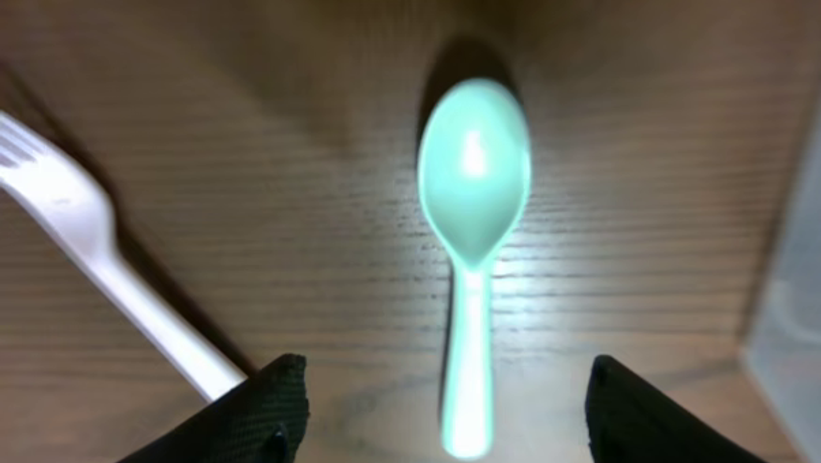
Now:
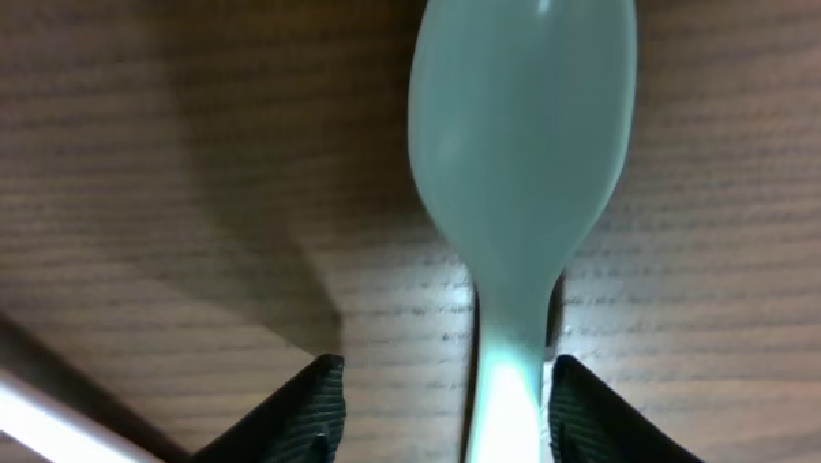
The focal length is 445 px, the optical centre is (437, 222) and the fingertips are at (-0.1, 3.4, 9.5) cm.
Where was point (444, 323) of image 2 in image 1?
[432, 287]
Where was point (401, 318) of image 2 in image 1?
[406, 282]
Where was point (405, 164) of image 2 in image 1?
[417, 192]
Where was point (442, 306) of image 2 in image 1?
[431, 275]
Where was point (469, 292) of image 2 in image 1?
[448, 268]
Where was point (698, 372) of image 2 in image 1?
[594, 323]
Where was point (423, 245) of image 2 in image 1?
[422, 237]
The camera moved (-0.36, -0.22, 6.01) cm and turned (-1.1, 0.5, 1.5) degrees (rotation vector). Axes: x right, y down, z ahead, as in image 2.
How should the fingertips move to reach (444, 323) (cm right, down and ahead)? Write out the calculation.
In image 1: (432, 287)
Lens distortion: small
Without the rotation = (432, 287) rotated by (1.1, -0.5, -1.5) degrees = (430, 278)
Disparity in y = 278 − 323 = -45 px
Pixels from centre = 278 − 222 = 56 px
Depth = (focal length × move down − pixels from centre × move ahead) / disparity = (445 × (-0.22) − 56 × 6.01) / (-45) = (-97.9 − 336.56) / (-45) = -434.46 / (-45) = 9.7 cm
Right of the camera = (x − centre x) × depth / focal length = (444 − 437) × 9.7 / 445 = 0.2 cm
Down from the camera = (y − centre y) × depth / focal length = (323 − 222) × 9.7 / 445 = 2.2 cm
Offset = (right, down, depth) − fingertips = (0.2, 2.2, 9.7) − (-0.1, 3.4, 9.5) = (0.3, -1.2, 0.2) cm
Would closing now pinch that exact spot? maybe
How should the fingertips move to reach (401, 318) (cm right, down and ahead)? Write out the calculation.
In image 1: (406, 282)
Lens distortion: small
Without the rotation = (406, 282) rotated by (1.1, -0.5, -1.5) degrees = (404, 274)
Disparity in y = 274 − 318 = -44 px
Pixels from centre = 274 − 222 = 52 px
Depth = (focal length × move down − pixels from centre × move ahead) / disparity = (445 × (-0.22) − 52 × 6.01) / (-44) = (-97.9 − 312.52) / (-44) = -410.42 / (-44) = 9.3 cm
Right of the camera = (x − centre x) × depth / focal length = (401 − 437) × 9.3 / 445 = -0.8 cm
Down from the camera = (y − centre y) × depth / focal length = (318 − 222) × 9.3 / 445 = 2.0 cm
Offset = (right, down, depth) − fingertips = (-0.8, 2.0, 9.3) − (-0.1, 3.4, 9.5) = (-0.7, -1.4, -0.2) cm
Would closing now pinch that exact spot? maybe
